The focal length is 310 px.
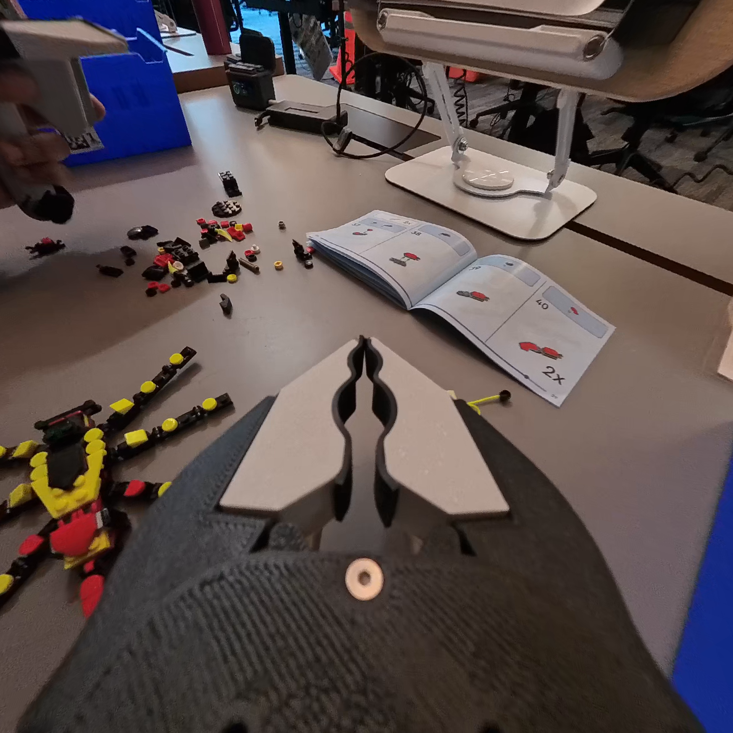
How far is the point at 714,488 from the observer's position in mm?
169

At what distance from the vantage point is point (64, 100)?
0.223 m

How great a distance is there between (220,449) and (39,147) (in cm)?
33.6

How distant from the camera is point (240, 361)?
22.2 centimetres

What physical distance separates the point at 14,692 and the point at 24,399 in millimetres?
159

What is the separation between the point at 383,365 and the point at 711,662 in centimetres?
18.0

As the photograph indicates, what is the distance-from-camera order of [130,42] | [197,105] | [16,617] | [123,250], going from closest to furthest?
[16,617] → [123,250] → [130,42] → [197,105]

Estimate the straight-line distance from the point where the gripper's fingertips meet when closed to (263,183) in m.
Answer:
0.356

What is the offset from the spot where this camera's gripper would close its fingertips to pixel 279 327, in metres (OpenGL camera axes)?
(-0.069, 0.016, -0.090)

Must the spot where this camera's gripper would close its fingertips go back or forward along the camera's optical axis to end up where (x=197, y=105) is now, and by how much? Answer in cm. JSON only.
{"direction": "forward", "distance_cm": 44.2}

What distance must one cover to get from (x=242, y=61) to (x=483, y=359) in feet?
2.394

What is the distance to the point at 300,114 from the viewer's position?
0.497 metres

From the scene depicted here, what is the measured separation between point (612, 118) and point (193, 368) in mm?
3931

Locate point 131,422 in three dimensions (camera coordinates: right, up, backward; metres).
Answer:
(-0.147, -0.035, -0.193)

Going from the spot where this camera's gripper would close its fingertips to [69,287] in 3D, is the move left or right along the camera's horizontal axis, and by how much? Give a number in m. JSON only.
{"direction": "left", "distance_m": 0.261}

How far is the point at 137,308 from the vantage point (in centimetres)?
25.5

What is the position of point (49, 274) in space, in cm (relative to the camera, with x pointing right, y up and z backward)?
(-29.0, 8.4, -28.1)

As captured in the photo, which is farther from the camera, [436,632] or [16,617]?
[16,617]

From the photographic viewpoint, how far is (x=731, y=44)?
17.4cm

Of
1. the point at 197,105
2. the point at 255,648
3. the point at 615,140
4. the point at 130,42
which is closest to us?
the point at 255,648

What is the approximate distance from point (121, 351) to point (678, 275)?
47.7 cm

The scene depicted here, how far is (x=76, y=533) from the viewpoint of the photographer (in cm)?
13.7

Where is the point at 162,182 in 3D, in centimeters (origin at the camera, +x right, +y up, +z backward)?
(-26.3, 23.7, -39.5)

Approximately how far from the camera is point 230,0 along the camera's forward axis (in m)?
3.372

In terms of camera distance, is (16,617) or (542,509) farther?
(16,617)

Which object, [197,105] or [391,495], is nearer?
[391,495]

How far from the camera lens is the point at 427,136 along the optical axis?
1.635 feet
